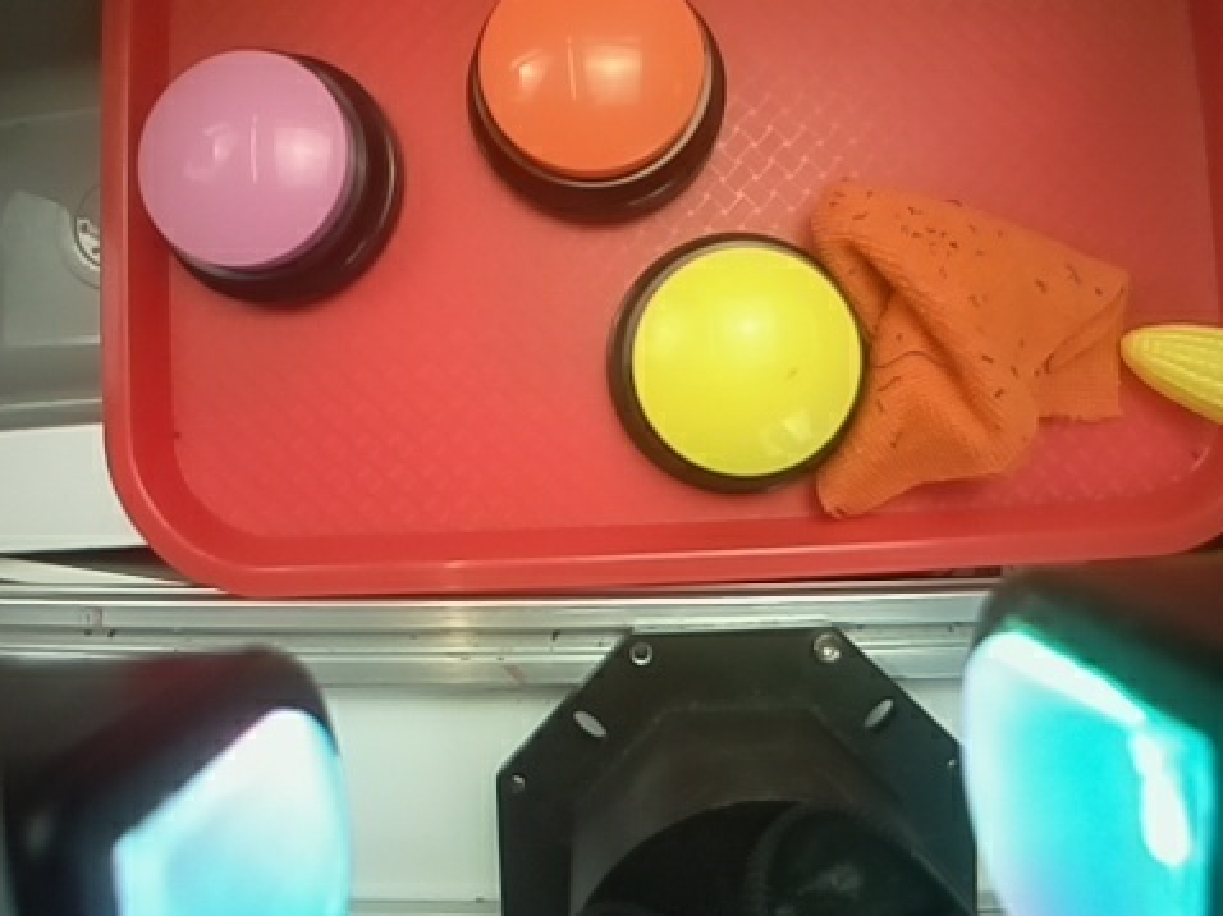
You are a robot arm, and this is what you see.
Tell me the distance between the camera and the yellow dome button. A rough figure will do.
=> 26 cm.
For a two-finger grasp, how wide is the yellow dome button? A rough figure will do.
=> 8 cm.
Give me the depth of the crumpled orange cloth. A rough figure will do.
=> 25 cm.
